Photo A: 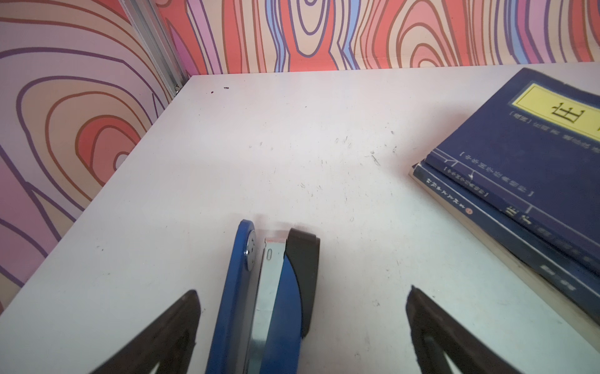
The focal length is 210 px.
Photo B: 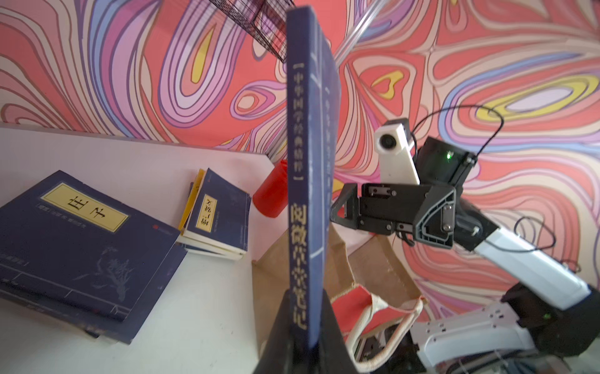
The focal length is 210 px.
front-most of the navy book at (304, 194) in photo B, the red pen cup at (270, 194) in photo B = navy book
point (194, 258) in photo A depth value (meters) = 0.180
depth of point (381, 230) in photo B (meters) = 0.305
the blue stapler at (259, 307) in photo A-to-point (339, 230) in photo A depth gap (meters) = 0.054
